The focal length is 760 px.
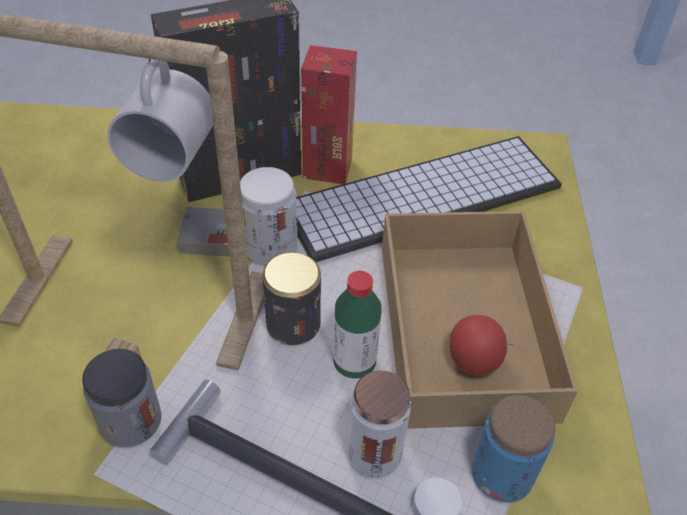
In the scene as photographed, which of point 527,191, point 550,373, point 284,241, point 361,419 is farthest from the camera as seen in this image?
point 527,191

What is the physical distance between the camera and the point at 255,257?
3.603 feet

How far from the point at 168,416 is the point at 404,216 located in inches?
16.51

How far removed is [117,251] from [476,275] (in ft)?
1.726

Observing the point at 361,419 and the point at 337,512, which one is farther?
the point at 337,512

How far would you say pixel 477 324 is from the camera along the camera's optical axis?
37.41 inches

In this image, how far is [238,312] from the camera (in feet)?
3.328

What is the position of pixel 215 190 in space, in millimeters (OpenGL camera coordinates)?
(-200, 106, -1196)

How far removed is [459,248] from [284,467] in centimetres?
44.0

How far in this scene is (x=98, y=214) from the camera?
3.844ft

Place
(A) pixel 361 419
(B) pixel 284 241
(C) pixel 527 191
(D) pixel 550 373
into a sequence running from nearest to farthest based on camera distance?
(A) pixel 361 419 → (D) pixel 550 373 → (B) pixel 284 241 → (C) pixel 527 191

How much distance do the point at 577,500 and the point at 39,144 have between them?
0.993 metres

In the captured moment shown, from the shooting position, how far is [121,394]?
2.747ft

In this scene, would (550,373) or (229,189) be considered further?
(550,373)

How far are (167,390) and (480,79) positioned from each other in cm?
188.1

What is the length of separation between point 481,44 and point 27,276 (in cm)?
202.8

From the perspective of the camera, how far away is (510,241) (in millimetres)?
1134

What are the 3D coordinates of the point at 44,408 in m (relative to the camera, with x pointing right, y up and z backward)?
(-0.370, -0.188, -0.944)

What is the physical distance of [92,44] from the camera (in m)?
0.738

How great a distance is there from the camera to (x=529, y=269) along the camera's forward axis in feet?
3.474

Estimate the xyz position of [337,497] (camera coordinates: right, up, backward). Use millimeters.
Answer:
(-6, -268, -851)

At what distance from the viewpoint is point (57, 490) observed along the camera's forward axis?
2.868 ft
